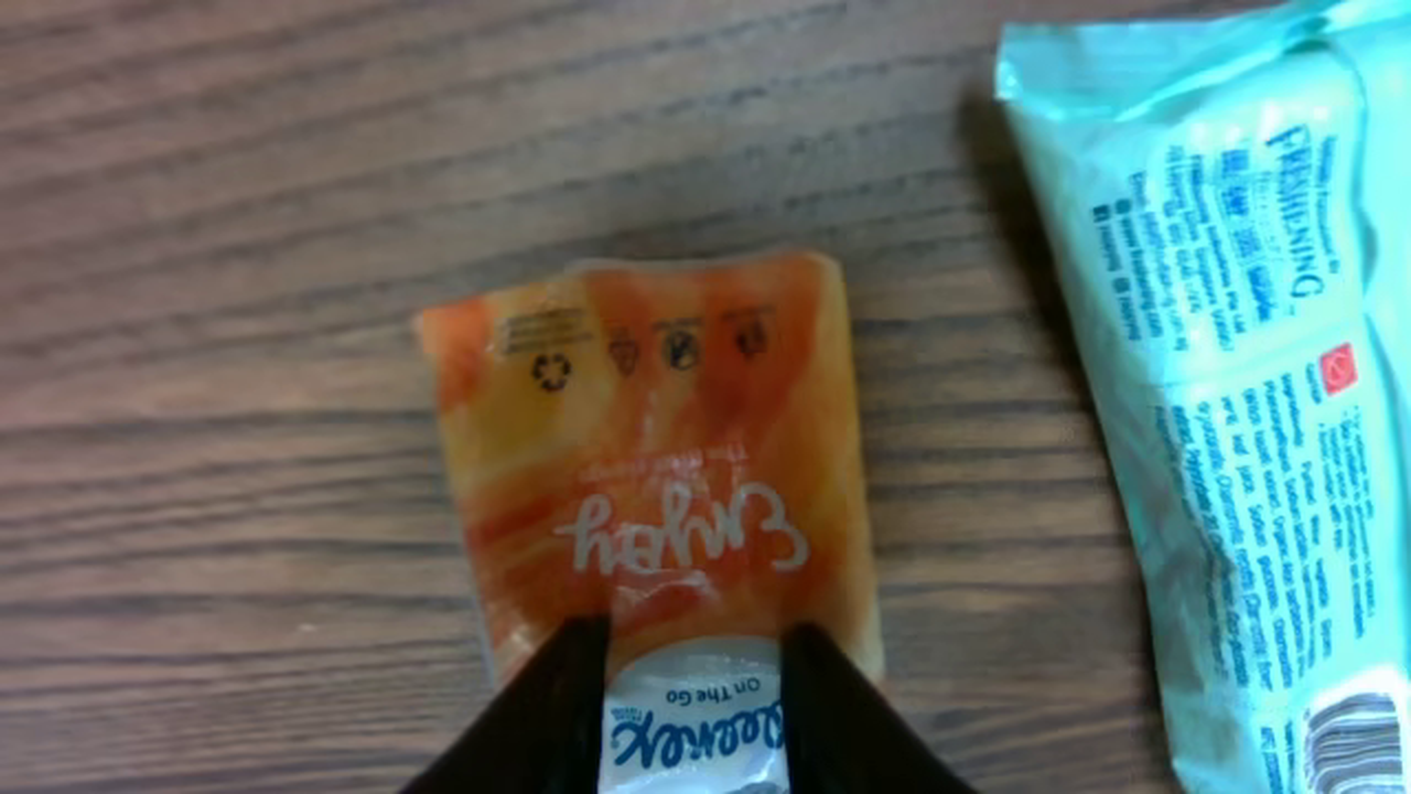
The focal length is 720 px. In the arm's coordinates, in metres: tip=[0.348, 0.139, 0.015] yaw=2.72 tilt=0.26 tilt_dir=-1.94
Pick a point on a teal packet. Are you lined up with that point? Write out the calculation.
Teal packet: at (1213, 131)
Going straight down, the gripper lands at: (697, 656)
Error right in the image ~ 0.057 m
Error up in the image ~ 0.066 m
Image right, in the arm's axes = (cos(yaw), sin(yaw)) = (cos(2.72), sin(2.72)) = (-0.912, 0.409)
Image up, in the arm's axes = (-sin(yaw), cos(yaw)) = (-0.409, -0.912)
Move = error right * image right + error up * image up = 0.057 * (-0.912, 0.409) + 0.066 * (-0.409, -0.912) = (-0.079, -0.037) m
New position = tip + move = (0.348, 0.139) + (-0.079, -0.037) = (0.269, 0.102) m
Length of the move = sqrt((-0.079)**2 + (-0.037)**2) = 0.087 m
Lined up (within 0.02 m)? 0.087 >= 0.02, so no
